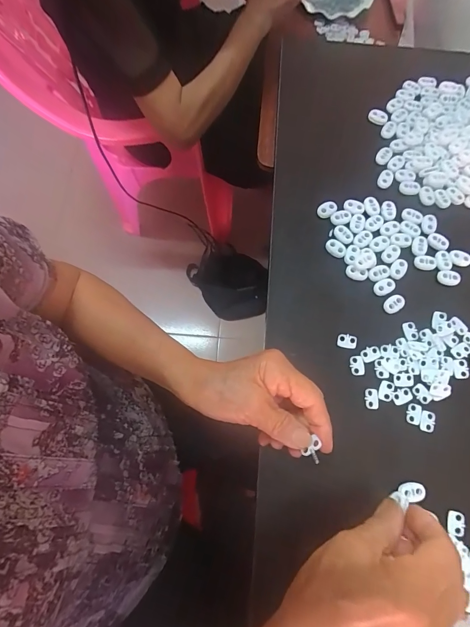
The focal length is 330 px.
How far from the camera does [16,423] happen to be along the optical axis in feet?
0.754

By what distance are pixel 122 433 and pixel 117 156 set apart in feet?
2.699

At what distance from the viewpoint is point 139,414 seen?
0.374m

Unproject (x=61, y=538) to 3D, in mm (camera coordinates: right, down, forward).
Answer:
(-126, 164, 237)

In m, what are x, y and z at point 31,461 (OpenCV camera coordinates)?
(-0.144, 0.106, 0.234)

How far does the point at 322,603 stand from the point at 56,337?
27.8 centimetres

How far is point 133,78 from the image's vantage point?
588 mm

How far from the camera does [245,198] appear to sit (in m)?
0.932

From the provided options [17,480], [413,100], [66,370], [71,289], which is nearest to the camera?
[17,480]

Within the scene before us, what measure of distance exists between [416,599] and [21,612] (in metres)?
0.238

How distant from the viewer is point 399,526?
22.9cm

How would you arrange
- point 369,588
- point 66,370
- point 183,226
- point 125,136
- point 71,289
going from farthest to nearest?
point 183,226
point 125,136
point 71,289
point 66,370
point 369,588

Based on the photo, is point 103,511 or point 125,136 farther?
point 125,136

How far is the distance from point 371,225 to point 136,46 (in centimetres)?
49.7

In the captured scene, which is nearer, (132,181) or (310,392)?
(310,392)

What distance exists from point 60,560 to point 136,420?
14.8cm

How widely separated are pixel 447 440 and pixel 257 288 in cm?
79.6

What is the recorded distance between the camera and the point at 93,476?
270 millimetres

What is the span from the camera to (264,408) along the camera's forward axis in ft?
0.804

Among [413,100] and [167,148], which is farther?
[167,148]

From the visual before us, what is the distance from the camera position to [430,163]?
1.230 feet

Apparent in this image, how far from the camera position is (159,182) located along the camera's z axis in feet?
3.166

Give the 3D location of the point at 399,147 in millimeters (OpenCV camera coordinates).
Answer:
(189, -190, 388)
